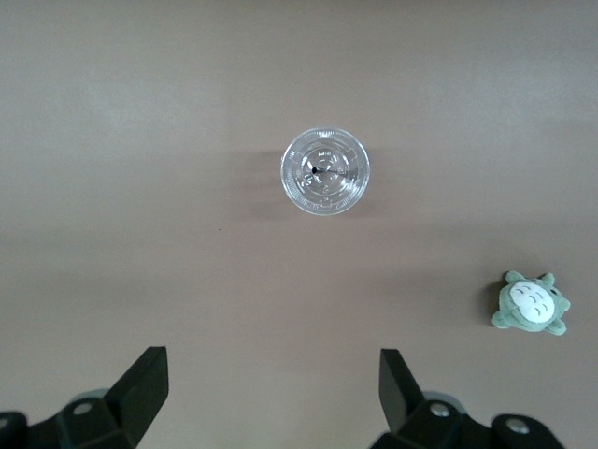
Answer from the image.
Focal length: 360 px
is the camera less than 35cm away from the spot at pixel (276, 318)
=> no
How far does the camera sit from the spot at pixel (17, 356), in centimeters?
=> around 60.4cm
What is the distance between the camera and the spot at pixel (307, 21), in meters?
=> around 0.504m
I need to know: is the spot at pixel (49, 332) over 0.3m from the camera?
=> yes
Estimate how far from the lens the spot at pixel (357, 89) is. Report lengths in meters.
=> around 0.521m
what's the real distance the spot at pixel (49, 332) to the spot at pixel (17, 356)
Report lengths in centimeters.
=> around 7.3cm
